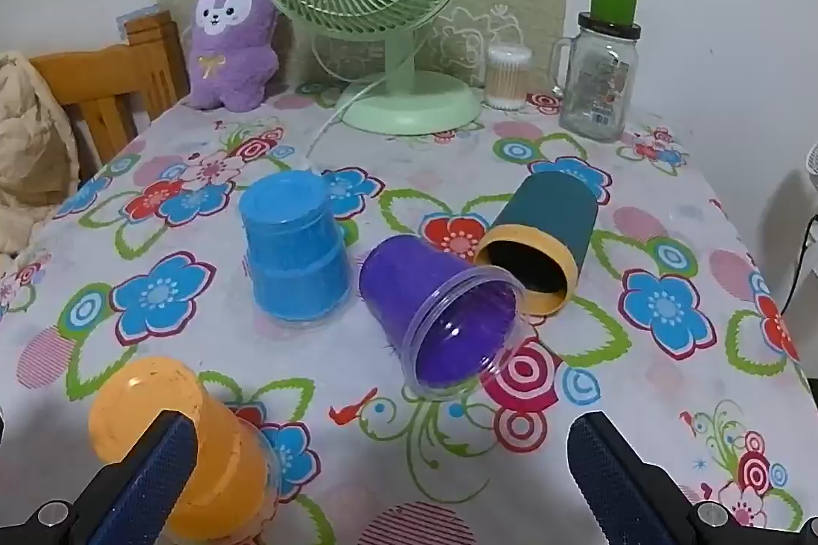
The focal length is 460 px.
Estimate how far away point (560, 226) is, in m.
0.268
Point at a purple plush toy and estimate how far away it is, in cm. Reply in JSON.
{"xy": [228, 35], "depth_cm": 49.7}
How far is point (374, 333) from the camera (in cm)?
28.5
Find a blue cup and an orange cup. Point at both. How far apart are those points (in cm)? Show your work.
Blue cup: at (292, 246), depth ~ 25.2 cm
Orange cup: at (224, 469), depth ~ 16.7 cm
Difference across the image ~ 9.7 cm
Depth difference = 25.2 - 16.7 = 8.5 cm
Distance = sqrt(difference across the image**2 + depth difference**2) = sqrt(9.7**2 + 8.5**2) = 12.9 cm
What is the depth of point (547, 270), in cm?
30.2
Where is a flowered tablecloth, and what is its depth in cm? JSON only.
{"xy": [644, 238], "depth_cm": 34.1}
